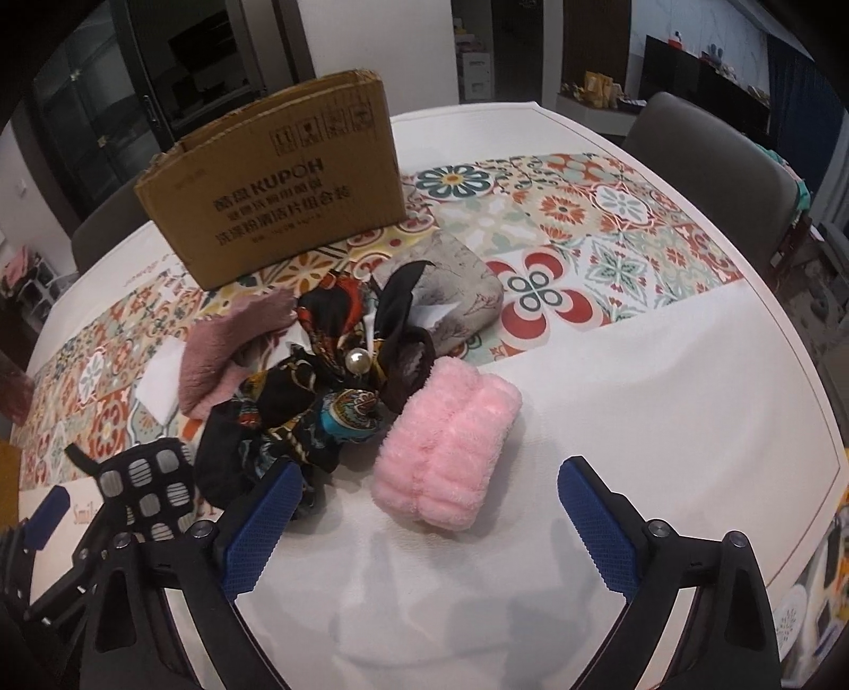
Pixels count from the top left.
Input: Where along the depth axis is the pink fluffy cloth at x=449, y=451, counting from the camera? Answer in a sentence.
Output: I'd estimate 14.2cm.
Input: Check whether the width of the pink fluffy cloth at x=449, y=451 is under 8cm.
Output: yes
